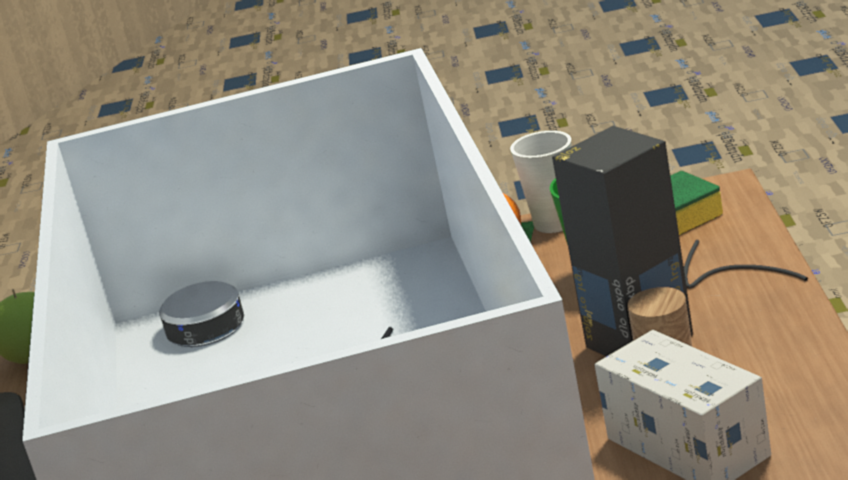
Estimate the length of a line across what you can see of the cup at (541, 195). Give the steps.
True size ≈ 10.8 cm
Opposite edges: (541, 132), (541, 231)
Size in pixels = 231 − 132 = 99 px
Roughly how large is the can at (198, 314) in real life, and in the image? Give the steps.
True size ≈ 8.2 cm
Opposite edges: (163, 325), (240, 303)
Size in pixels = √((240 − 163)² + (325 − 303)²) = 80 px
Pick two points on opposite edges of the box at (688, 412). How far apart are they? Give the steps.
True size ≈ 15.5 cm
Opposite edges: (596, 372), (770, 448)
Size in pixels = √((770 − 596)² + (448 − 372)²) = 190 px
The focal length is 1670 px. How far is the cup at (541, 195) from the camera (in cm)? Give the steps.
Distance from the camera = focal length × true size / size in pixels = 1670 × 10.8 / 99 = 182.2 cm
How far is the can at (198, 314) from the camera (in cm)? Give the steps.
Distance from the camera = focal length × true size / size in pixels = 1670 × 8.2 / 80 = 171.2 cm
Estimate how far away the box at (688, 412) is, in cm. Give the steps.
Distance from the camera = focal length × true size / size in pixels = 1670 × 15.5 / 190 = 136.2 cm
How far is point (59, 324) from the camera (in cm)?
142.1
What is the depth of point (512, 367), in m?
1.235
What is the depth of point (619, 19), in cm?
460.4
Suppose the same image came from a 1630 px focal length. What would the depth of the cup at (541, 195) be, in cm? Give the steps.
Distance from the camera = focal length × true size / size in pixels = 1630 × 10.8 / 99 = 177.8 cm
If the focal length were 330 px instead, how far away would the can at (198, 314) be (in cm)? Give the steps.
Distance from the camera = focal length × true size / size in pixels = 330 × 8.2 / 80 = 33.8 cm
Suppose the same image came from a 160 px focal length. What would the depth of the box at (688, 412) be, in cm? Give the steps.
Distance from the camera = focal length × true size / size in pixels = 160 × 15.5 / 190 = 13.1 cm
